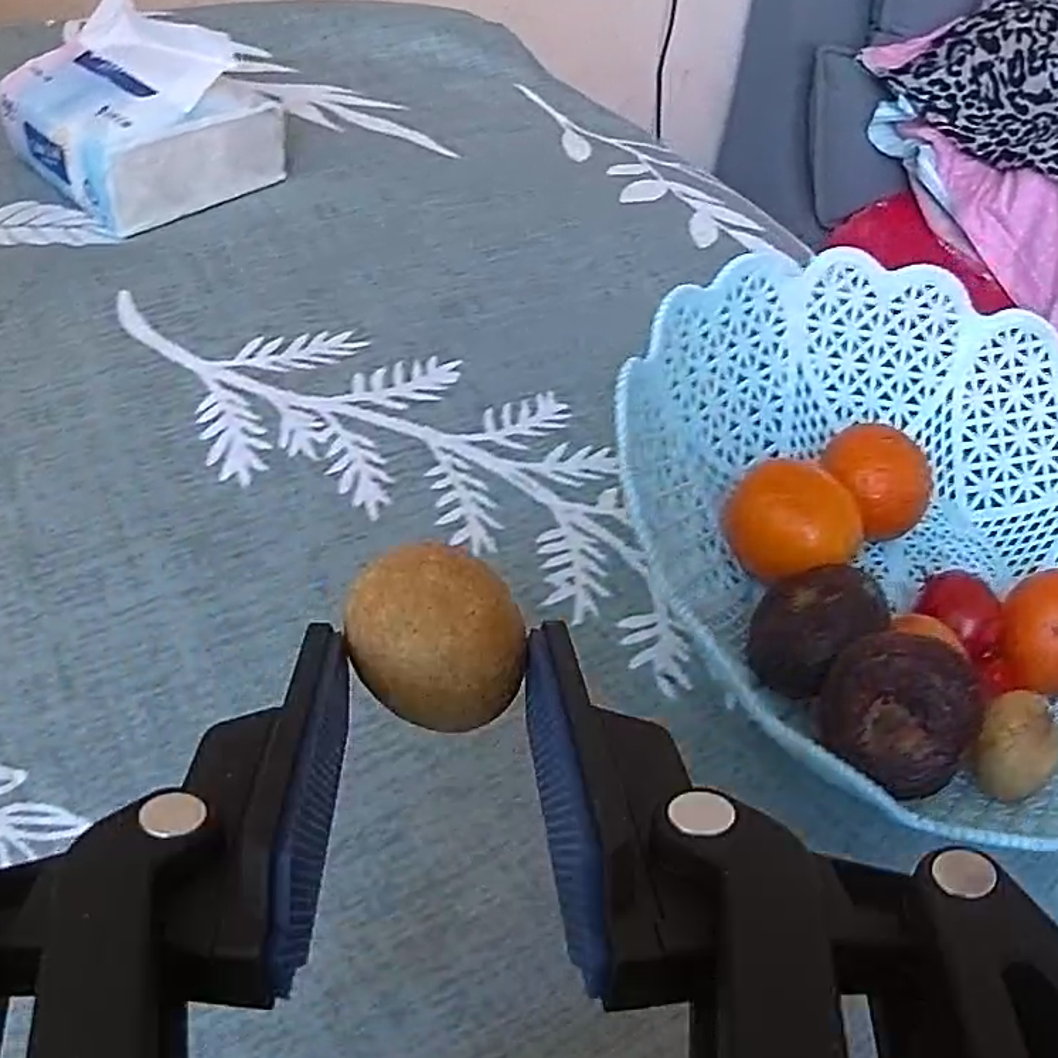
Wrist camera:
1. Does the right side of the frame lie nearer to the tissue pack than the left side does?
no
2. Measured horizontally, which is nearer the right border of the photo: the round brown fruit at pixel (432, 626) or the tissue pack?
the round brown fruit
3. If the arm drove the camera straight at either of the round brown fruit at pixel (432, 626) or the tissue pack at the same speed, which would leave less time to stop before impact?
the round brown fruit
